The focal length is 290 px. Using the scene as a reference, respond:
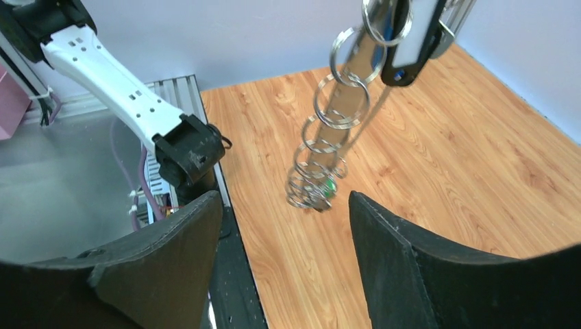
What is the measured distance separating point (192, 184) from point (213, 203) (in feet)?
0.892

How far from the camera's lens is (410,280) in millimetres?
77

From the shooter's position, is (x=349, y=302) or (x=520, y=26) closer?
(x=349, y=302)

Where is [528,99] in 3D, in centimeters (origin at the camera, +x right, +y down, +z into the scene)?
(56.3, -14.7, 67.9)

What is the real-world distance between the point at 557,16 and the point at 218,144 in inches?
28.81

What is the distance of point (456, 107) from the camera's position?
654mm

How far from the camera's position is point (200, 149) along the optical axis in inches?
15.12

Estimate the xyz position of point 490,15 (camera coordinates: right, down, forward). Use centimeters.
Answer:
(50.4, -36.6, 72.4)

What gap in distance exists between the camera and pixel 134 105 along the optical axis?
37.6cm

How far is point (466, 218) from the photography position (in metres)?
0.492

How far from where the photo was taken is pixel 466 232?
47.7 centimetres

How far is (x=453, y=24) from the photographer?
80.2 centimetres

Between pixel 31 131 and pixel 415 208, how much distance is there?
0.727m

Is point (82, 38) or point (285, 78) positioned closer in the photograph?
point (82, 38)

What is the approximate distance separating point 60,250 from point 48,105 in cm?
32.1

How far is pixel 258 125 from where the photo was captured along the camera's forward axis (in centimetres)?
59.6

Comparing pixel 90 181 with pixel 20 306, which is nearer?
pixel 20 306
